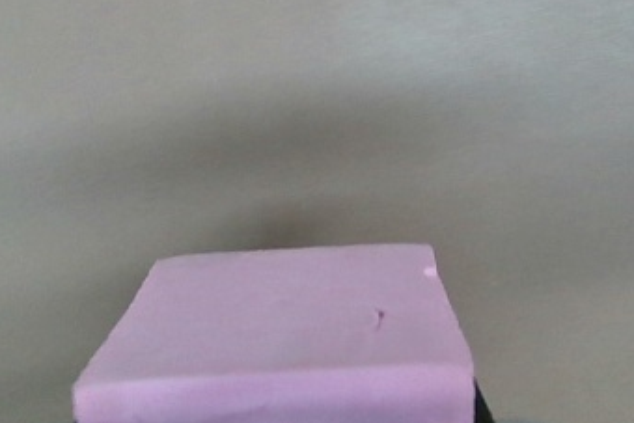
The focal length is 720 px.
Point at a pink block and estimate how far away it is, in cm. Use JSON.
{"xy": [275, 401], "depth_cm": 12.2}
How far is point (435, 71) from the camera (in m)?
0.29
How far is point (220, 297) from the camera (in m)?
0.15
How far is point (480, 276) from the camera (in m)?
0.30
